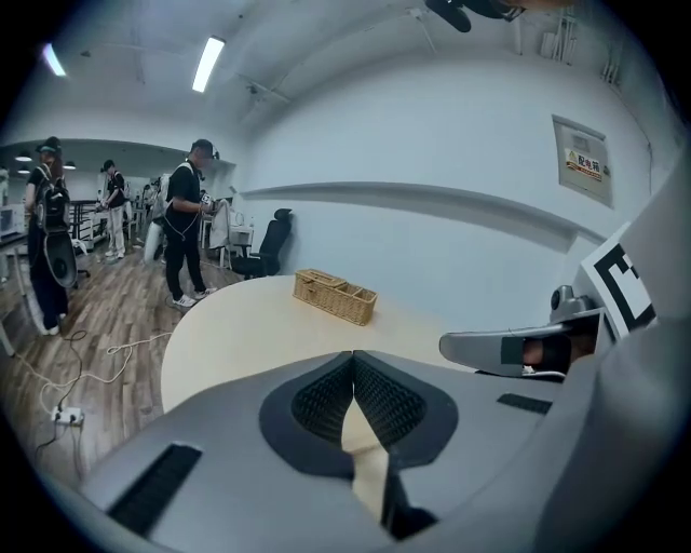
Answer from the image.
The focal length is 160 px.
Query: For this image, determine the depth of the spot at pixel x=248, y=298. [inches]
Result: It's 19.5 in away.
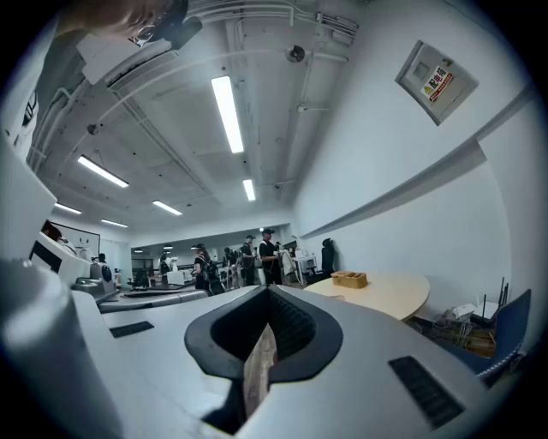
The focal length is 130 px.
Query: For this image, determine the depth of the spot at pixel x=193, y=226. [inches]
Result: It's 176.0 in away.
